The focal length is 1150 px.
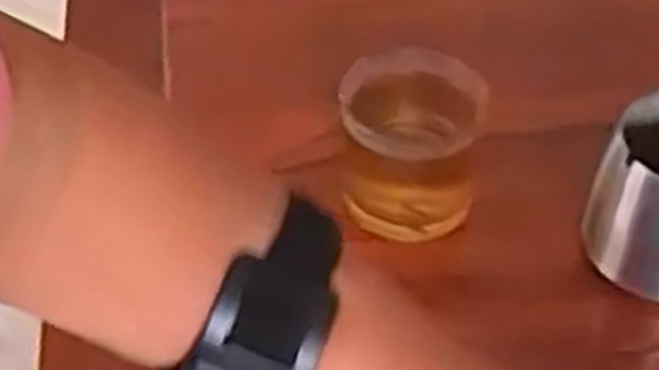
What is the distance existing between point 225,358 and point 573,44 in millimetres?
474

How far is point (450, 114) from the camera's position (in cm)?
64.0

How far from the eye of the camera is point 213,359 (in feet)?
1.171

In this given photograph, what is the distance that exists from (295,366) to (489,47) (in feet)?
1.470

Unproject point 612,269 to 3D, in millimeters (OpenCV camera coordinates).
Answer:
(151, 44, 619)

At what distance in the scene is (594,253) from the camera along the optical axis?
2.059ft

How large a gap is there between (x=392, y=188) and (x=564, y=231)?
101 mm

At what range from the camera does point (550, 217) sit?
670 millimetres

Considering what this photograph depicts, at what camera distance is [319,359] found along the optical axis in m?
0.359

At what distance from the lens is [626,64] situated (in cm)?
74.6

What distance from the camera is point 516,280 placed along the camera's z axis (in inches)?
25.73

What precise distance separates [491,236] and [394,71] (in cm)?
11.2

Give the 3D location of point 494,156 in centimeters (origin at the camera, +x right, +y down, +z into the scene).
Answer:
(10.1, -1.7, 70.7)

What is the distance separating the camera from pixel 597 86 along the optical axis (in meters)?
0.734

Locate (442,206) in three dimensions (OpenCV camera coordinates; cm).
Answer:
(6.4, 1.2, 65.4)

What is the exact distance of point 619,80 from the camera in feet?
2.411

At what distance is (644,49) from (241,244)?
0.481 m
